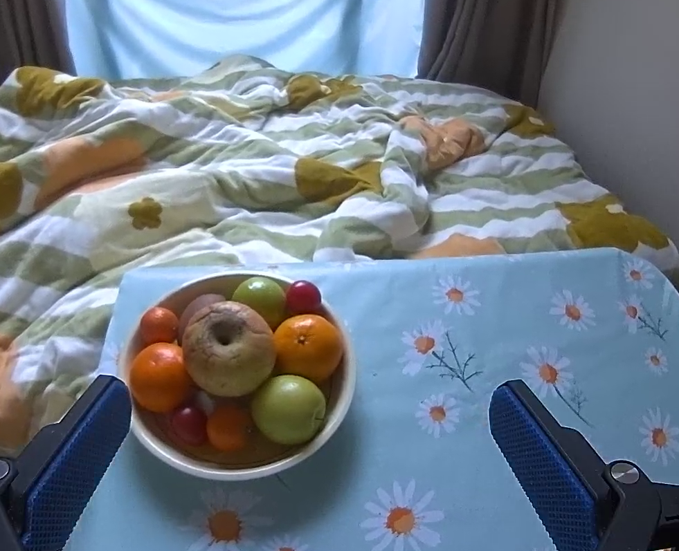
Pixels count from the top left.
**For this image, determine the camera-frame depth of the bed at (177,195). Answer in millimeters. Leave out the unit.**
749

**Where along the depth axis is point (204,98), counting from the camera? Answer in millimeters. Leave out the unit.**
977

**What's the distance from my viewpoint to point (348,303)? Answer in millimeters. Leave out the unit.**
430

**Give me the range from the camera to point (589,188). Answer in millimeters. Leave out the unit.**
846

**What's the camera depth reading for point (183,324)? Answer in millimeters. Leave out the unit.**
353

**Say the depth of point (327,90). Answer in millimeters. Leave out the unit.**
1161

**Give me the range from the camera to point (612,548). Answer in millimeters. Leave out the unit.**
49

